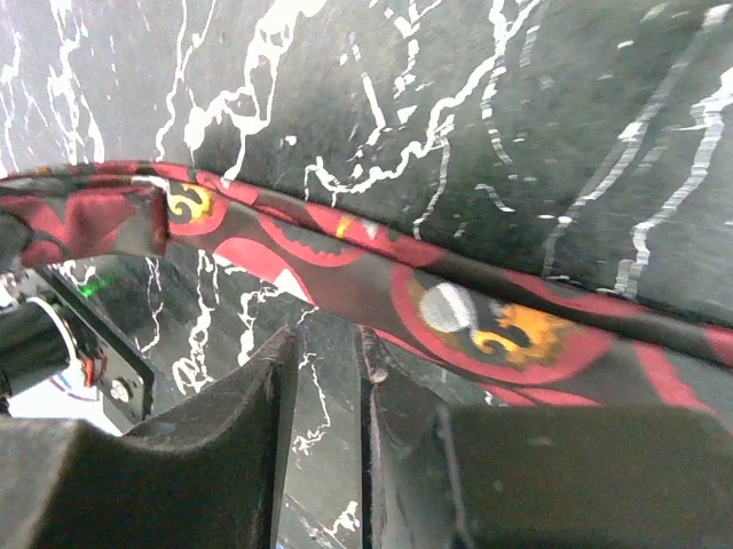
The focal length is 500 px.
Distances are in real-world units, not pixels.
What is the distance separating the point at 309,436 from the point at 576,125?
7.96 inches

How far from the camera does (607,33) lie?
12.8cm

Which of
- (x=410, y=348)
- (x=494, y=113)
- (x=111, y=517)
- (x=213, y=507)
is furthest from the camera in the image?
(x=410, y=348)

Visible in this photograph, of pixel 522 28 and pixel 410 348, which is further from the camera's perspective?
pixel 410 348

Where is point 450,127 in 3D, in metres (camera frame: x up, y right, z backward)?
(0.047, 0.027, -0.160)

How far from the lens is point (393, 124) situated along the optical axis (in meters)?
0.170

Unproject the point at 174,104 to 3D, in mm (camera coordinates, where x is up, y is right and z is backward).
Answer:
(79, -89, -226)

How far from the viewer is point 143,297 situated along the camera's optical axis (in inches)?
12.21

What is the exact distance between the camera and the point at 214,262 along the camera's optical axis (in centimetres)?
25.5

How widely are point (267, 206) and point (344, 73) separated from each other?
0.209ft

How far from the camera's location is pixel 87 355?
381 millimetres

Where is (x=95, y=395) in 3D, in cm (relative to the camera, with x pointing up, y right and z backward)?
(-10.6, -23.7, -42.2)

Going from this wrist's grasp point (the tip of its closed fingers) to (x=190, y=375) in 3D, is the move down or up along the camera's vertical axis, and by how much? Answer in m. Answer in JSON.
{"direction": "down", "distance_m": 0.046}

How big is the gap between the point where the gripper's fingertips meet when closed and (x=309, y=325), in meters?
0.085

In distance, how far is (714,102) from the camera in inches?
4.80

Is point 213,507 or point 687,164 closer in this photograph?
point 213,507

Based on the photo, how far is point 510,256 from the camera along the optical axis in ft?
0.541

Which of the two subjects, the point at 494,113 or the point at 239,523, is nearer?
the point at 239,523

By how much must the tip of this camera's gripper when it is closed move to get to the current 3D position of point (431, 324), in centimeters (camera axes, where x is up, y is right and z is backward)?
(0.2, 3.6, -2.5)

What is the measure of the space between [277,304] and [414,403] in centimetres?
16.1

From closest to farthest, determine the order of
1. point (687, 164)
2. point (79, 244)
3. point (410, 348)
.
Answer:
1. point (687, 164)
2. point (410, 348)
3. point (79, 244)

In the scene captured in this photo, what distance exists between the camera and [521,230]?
160 mm

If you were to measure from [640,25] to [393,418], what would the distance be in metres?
0.114

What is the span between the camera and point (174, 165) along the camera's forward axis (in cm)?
22.6

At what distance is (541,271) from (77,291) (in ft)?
1.137

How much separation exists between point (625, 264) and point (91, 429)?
14.6 centimetres

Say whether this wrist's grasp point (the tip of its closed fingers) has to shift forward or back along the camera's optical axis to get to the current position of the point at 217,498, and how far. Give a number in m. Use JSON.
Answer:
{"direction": "back", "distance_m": 0.082}
